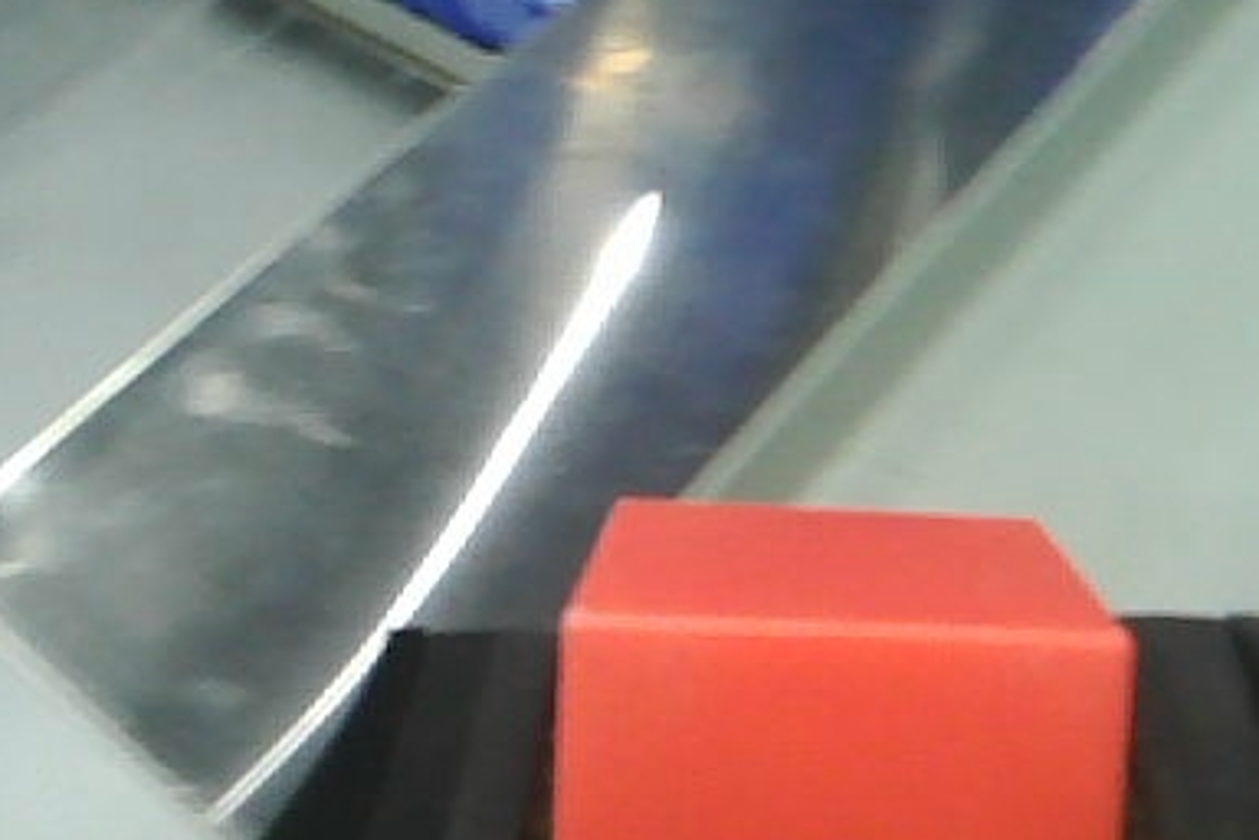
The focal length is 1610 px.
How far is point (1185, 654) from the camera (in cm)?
10.6
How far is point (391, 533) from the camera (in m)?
0.316
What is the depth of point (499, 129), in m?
0.390
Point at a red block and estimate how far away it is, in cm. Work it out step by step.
Position in the image: (847, 723)
Endpoints: (558, 816), (1118, 839)
Span in pixels = √((1118 - 558)² + (839 - 816)²) = 560 px
Real span ≈ 3.3 cm
Depth = focal length · real span / span in pixels = 1610 · 3.3 / 560 = 9.5 cm
